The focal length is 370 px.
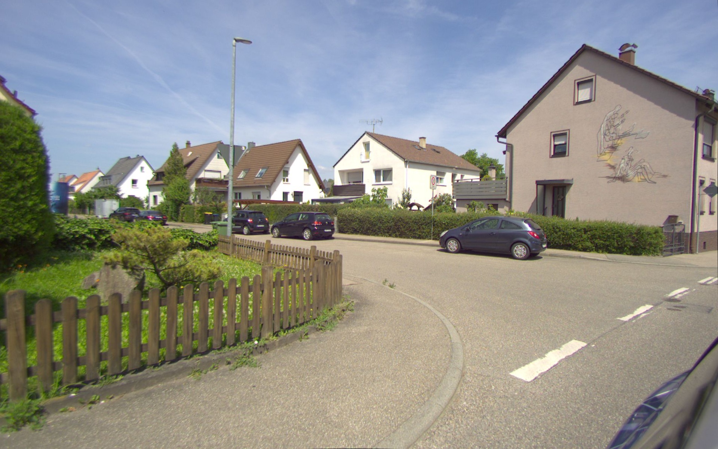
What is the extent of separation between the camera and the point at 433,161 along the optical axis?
33836mm

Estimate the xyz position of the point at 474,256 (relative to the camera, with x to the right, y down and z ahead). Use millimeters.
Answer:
(4345, 1243, 13375)

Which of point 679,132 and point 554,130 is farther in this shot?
point 554,130

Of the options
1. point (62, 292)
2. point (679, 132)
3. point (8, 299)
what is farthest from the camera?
point (679, 132)

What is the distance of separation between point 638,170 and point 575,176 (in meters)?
2.69

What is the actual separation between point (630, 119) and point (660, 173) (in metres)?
2.73

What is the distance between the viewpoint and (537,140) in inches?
812

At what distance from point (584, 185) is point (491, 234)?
862 centimetres

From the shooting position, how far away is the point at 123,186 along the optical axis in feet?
203

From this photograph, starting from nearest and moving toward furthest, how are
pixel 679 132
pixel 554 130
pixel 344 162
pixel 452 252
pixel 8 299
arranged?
pixel 8 299, pixel 452 252, pixel 679 132, pixel 554 130, pixel 344 162

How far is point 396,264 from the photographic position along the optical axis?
35.8 feet

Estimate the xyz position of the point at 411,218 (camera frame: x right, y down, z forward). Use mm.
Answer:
(2967, -77, 19102)

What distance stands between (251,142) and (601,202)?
4053 cm

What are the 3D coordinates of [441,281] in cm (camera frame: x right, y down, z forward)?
(200, 135, 852)

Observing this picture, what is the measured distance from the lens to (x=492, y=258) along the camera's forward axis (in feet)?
41.6

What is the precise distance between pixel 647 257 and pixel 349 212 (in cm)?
1388

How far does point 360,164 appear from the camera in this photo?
1388 inches

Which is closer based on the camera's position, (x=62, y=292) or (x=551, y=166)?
(x=62, y=292)

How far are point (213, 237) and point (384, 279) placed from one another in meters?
5.59

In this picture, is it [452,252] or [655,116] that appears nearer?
[452,252]

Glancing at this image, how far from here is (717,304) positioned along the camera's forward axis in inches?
260

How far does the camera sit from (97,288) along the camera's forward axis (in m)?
5.25

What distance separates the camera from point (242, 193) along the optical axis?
1717 inches
